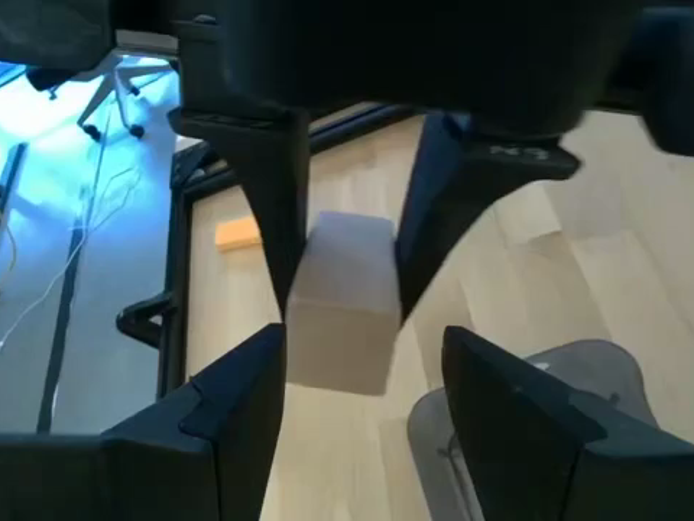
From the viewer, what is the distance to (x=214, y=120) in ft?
0.371

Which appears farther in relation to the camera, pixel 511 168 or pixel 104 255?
pixel 104 255

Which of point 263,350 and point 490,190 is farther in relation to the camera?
point 490,190

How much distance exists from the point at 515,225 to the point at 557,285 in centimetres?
6.8

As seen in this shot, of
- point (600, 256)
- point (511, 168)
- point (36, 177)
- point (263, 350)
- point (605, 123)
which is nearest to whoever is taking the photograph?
point (263, 350)

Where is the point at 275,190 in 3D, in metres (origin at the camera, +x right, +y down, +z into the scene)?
(-0.021, -0.020, 0.133)

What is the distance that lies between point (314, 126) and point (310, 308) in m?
0.466

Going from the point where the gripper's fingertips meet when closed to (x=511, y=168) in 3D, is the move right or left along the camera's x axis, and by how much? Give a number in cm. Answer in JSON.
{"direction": "right", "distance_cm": 3.5}

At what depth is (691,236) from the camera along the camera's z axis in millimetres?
370

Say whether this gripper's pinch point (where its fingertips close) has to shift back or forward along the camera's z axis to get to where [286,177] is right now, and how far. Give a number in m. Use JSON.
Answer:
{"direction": "forward", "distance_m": 0.020}

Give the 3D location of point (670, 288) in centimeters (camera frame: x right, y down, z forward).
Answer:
(24.0, 2.1, 35.8)

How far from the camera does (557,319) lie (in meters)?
0.376

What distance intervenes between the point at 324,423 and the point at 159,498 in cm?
38.0

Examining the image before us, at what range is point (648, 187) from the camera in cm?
39.9

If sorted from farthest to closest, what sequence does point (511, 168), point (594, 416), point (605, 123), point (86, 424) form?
point (86, 424)
point (605, 123)
point (511, 168)
point (594, 416)

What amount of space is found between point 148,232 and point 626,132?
6.371ft

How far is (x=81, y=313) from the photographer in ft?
6.303

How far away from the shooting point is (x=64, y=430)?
164.2cm

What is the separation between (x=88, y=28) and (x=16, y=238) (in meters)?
2.880

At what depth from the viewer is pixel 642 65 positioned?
0.107m

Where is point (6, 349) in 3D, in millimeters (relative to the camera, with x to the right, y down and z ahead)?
(-1519, 396, 1990)

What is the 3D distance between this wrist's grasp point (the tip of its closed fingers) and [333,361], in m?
0.030

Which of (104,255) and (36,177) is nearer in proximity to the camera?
(104,255)

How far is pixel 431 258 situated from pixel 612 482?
0.309 ft

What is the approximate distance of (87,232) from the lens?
2190 mm

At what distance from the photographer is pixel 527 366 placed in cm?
8.4

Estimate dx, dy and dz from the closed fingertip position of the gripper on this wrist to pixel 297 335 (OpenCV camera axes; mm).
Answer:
(-19, 1, 23)
